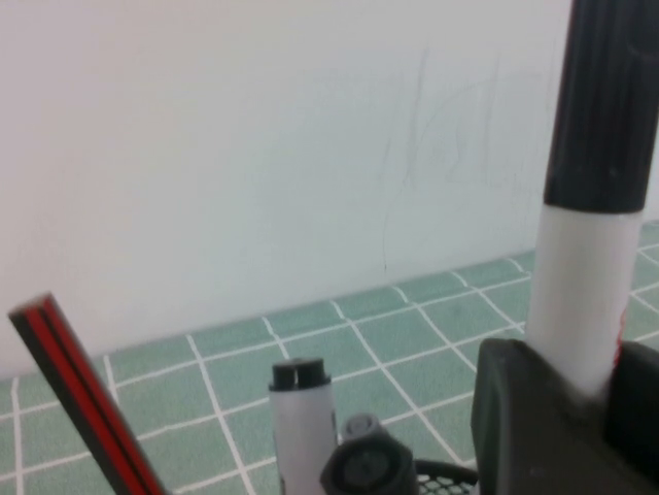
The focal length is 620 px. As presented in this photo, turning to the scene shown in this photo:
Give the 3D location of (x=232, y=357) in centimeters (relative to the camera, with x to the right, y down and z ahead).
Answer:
(-6.5, 6.8, 40.6)

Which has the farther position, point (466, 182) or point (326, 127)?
point (466, 182)

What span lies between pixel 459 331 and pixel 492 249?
0.324 ft

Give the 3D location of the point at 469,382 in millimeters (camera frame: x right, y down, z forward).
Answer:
(81, 76, 370)

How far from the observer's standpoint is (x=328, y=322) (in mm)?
429

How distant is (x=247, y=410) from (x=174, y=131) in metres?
0.16

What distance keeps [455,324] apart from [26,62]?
0.29 meters

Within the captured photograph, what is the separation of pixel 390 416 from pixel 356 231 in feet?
0.44

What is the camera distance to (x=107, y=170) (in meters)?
0.34

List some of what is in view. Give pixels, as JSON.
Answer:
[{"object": "thin red pen", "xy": [87, 403]}, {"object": "white pen", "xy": [301, 419]}, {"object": "barrel", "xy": [583, 299]}]

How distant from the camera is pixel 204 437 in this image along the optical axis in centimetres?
34.7

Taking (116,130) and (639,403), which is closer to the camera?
(639,403)

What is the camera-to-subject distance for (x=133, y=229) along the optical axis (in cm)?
36.7

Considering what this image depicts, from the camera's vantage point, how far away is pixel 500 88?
418mm

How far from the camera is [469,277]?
47.2 centimetres

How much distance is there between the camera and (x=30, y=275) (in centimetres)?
35.6

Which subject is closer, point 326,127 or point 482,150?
point 326,127

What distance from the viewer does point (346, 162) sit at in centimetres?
40.0
